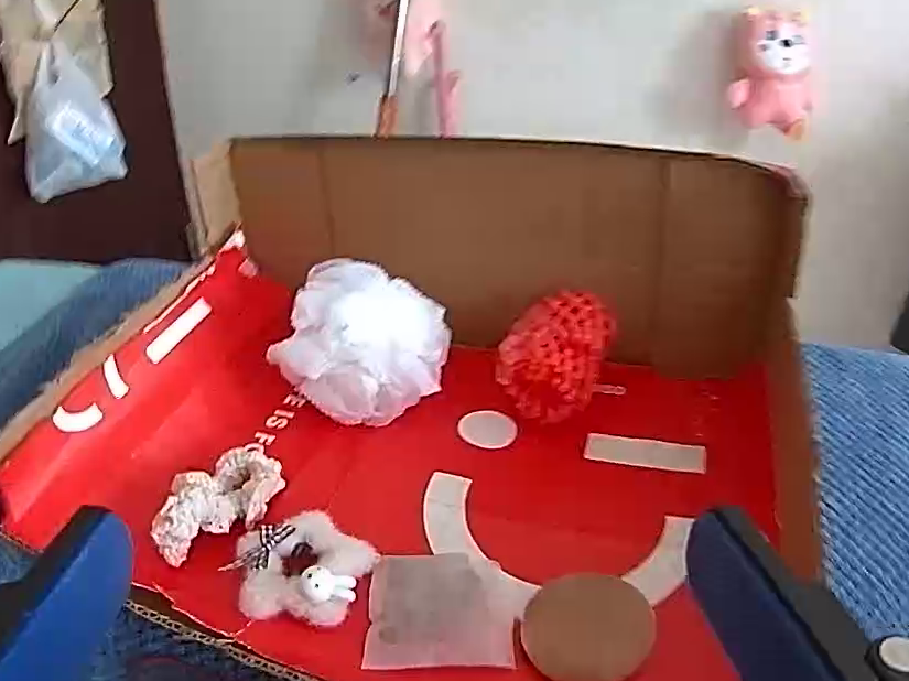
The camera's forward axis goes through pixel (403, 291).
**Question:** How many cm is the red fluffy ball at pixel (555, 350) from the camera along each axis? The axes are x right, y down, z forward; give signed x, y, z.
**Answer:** [7.7, 1.7, 34.6]

